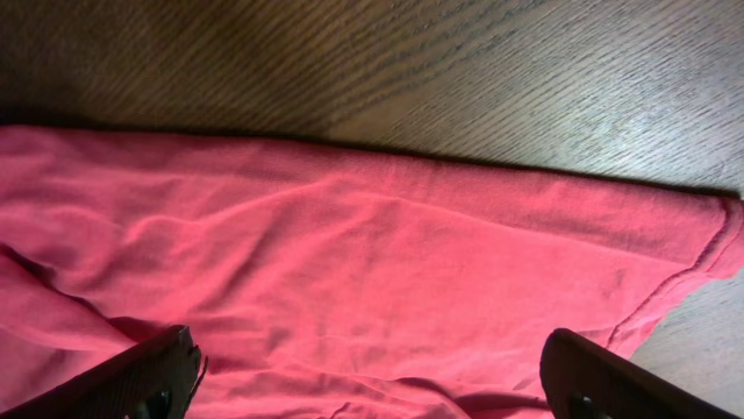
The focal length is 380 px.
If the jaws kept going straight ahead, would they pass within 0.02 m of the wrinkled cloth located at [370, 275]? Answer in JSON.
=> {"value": false}
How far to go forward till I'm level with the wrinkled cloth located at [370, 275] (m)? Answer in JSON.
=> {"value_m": 0.091}
